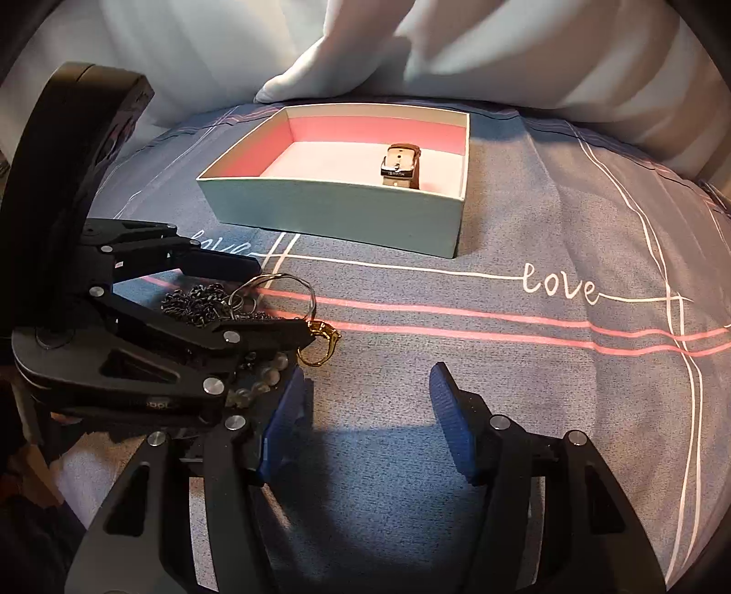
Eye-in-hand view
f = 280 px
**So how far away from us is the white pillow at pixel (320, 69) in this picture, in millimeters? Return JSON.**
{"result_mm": 269}

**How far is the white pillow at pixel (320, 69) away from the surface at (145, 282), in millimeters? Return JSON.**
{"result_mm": 316}

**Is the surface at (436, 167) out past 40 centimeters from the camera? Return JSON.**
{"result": false}

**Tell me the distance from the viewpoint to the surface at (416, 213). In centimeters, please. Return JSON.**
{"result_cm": 15.5}

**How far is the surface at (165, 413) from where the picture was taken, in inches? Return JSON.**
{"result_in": 2.7}

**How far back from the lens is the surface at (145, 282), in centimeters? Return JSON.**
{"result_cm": 18.4}

